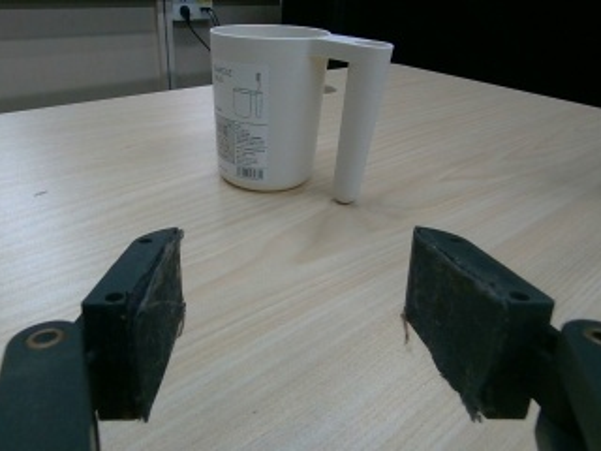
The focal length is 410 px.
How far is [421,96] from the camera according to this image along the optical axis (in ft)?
1.755

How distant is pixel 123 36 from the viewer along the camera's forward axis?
1.403m

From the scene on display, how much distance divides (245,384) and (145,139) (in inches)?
10.40

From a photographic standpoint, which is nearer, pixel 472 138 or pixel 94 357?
pixel 94 357

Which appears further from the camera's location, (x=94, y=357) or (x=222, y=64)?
(x=222, y=64)

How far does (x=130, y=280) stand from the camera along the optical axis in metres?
0.071

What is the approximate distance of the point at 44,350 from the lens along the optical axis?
0.059 metres

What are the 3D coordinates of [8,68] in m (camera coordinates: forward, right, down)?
(1.192, -0.917, -0.494)

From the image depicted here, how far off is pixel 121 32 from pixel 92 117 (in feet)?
4.081

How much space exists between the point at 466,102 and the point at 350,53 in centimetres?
35.7

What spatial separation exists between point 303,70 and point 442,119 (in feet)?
0.877

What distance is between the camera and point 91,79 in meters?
1.394

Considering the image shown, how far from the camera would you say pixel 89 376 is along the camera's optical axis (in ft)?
0.189

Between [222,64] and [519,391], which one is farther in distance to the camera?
[222,64]

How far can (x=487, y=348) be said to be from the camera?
0.077 m

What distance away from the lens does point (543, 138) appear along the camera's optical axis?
424mm

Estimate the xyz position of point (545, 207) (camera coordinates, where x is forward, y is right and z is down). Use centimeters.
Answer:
(29.3, 16.6, -1.2)

